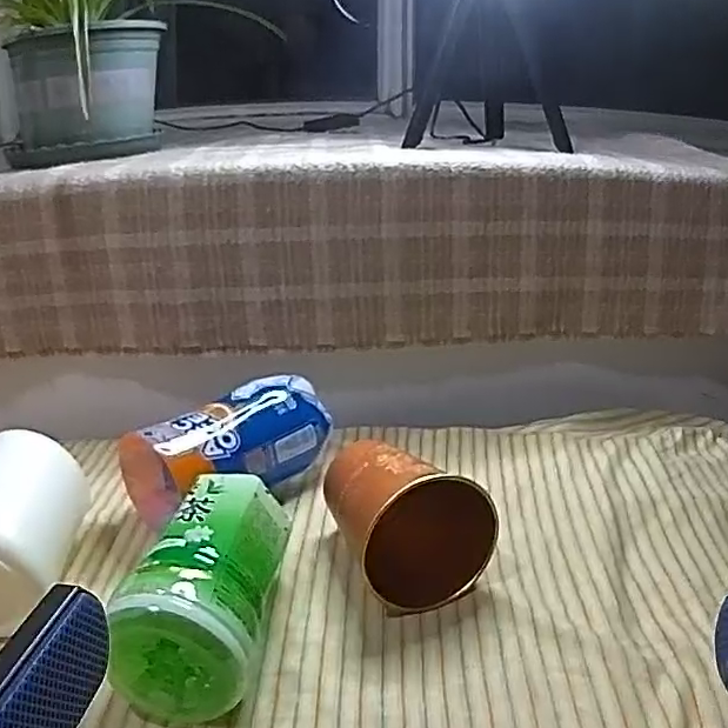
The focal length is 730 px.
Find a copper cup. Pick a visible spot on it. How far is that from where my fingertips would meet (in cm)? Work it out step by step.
Where the fingertips would meet: pixel (419, 580), depth: about 12.9 cm
Copper cup: pixel (423, 531), depth: about 36.2 cm
Ahead = object depth - fingertip depth = 36.2 - 12.9 = 23.3 cm
Right of the fingertips: about 0.4 cm
Down from the fingertips: about 3.9 cm
Total distance = sqrt(ahead^2 + right^2 + down^2) = sqrt(23.3^2 + 0.4^2 + 3.9^2) = 23.6 cm
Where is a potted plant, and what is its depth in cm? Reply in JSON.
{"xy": [71, 9], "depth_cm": 44.9}
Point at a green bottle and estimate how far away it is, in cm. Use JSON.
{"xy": [188, 615], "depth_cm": 24.5}
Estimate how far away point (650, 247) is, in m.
0.491
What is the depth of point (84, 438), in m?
0.508
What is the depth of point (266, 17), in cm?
109.0
